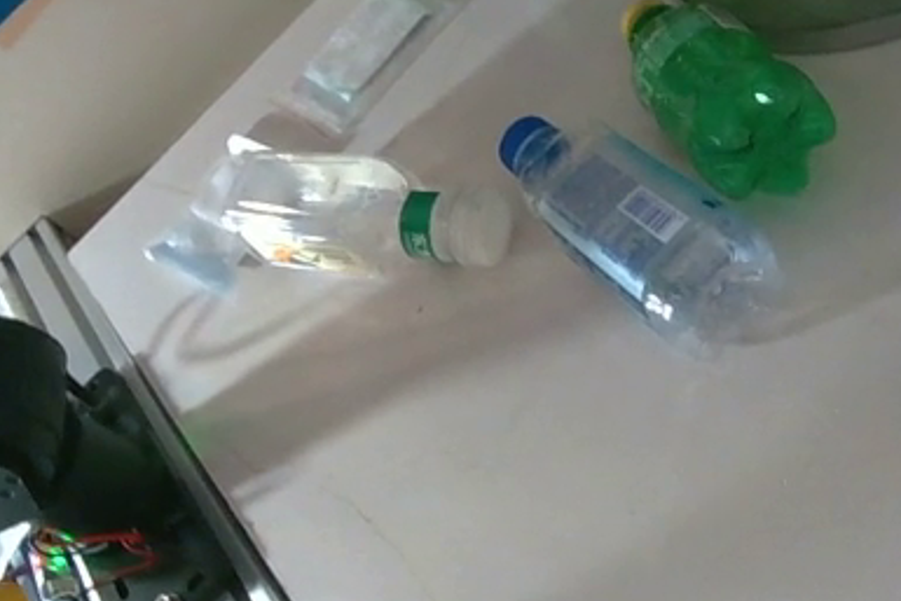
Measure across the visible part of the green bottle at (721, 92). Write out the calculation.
True span ≈ 5.8 cm
Endpoints: (681, 146), (759, 43)
Span in pixels = sqrt((759 - 681)^2 + (146 - 43)^2) = 129 px
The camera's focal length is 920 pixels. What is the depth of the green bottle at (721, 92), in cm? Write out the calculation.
Depth = focal length * true span / span in pixels = 920 * 5.8 / 129 = 41.4 cm
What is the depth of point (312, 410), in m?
0.502
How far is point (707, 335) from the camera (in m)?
0.410
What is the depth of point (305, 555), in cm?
45.6
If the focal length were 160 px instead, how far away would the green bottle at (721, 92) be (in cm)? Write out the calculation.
Depth = focal length * true span / span in pixels = 160 * 5.8 / 129 = 7.2 cm
